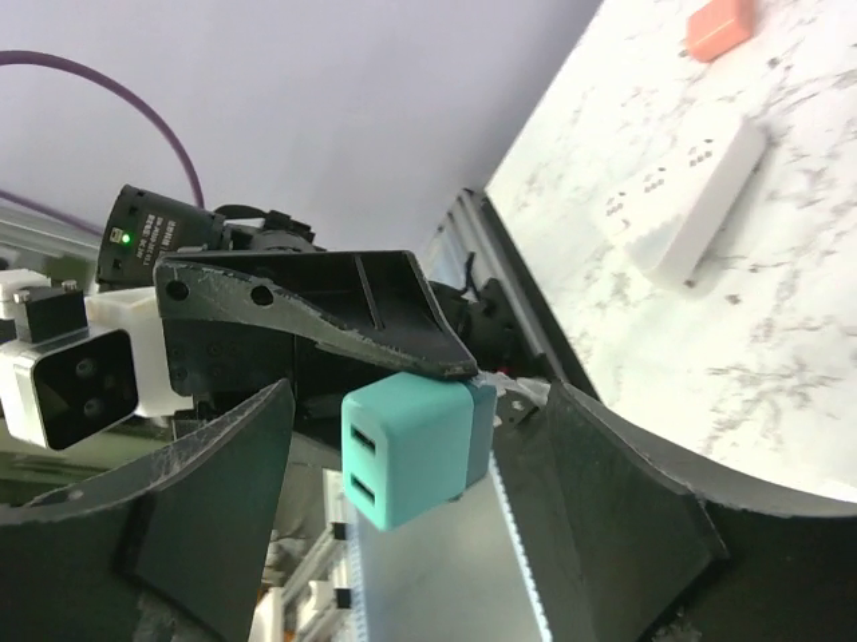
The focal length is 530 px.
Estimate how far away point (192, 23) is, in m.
0.61
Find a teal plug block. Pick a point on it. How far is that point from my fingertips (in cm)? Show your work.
Where the fingertips would meet: at (419, 395), depth: about 14.9 cm
Teal plug block: at (406, 421), depth: about 14.4 cm
Forward = object depth - fingertip depth = 14.4 - 14.9 = -0.5 cm
Right of the fingertips: about -0.3 cm
Down from the fingertips: about 0.7 cm
Straight-line distance = sqrt(forward^2 + right^2 + down^2) = sqrt((-0.5)^2 + (-0.3)^2 + 0.7^2) = 0.9 cm
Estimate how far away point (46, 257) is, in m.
0.75
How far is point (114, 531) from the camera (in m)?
0.07
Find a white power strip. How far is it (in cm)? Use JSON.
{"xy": [664, 214], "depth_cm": 40.0}
